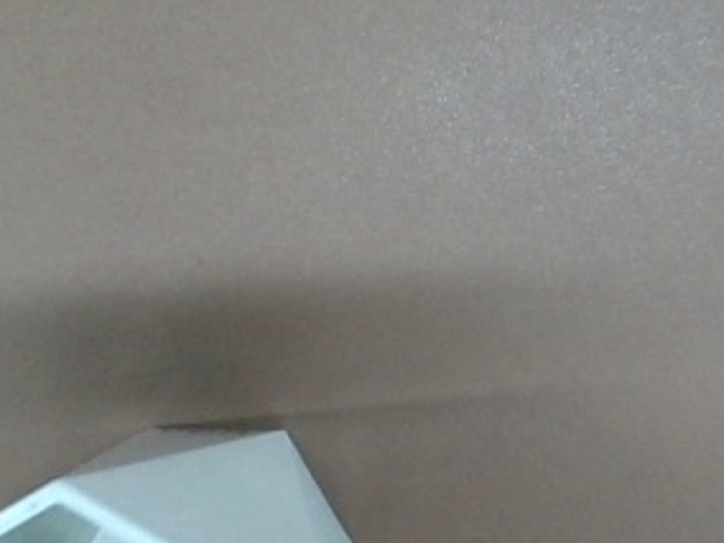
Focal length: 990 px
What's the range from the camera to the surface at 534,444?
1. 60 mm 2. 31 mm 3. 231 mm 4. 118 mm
3
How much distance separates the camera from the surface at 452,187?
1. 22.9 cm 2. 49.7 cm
1
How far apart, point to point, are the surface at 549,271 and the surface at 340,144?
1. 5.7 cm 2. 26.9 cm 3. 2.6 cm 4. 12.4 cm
1
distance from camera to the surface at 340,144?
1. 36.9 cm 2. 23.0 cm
2
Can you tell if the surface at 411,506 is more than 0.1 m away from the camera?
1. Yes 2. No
1
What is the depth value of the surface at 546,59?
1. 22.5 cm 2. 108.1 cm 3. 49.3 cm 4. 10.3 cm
1
